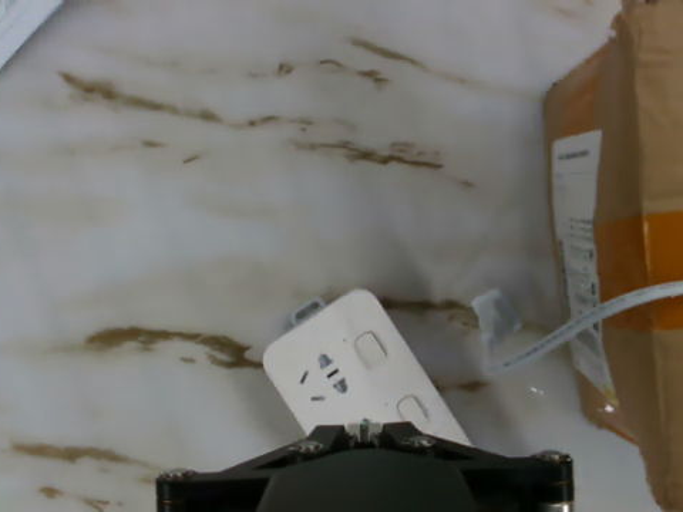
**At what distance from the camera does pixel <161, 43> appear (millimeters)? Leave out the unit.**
396

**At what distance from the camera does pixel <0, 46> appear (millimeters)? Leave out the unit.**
393

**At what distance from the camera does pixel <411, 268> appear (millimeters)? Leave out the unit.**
390

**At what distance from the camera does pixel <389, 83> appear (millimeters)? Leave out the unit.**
394

